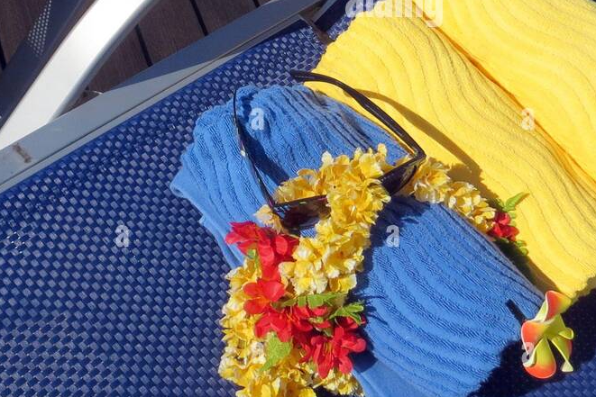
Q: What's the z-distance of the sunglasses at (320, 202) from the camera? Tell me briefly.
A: The camera is separated from the sunglasses at (320, 202) by 4.8 feet.
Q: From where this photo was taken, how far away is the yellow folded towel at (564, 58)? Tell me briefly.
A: The yellow folded towel at (564, 58) has a depth from the camera of 5.2 feet.
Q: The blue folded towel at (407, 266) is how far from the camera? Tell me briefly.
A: Measured from the camera, the blue folded towel at (407, 266) is 4.7 feet away.
